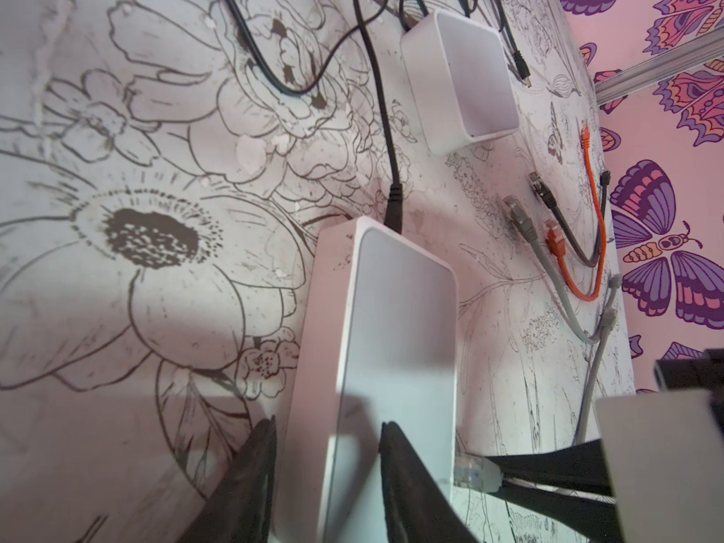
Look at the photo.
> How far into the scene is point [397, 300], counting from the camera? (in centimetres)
around 11.1 centimeters
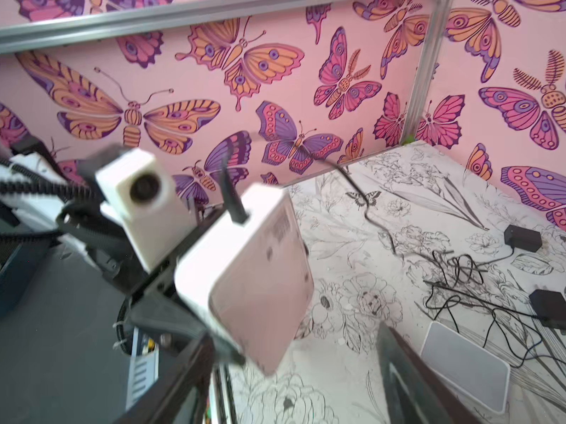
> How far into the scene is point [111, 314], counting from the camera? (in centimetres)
around 46.8 centimeters
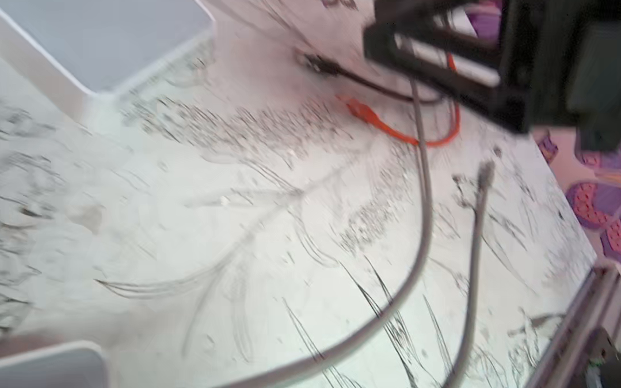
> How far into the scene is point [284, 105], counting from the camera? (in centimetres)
around 28.9 centimeters
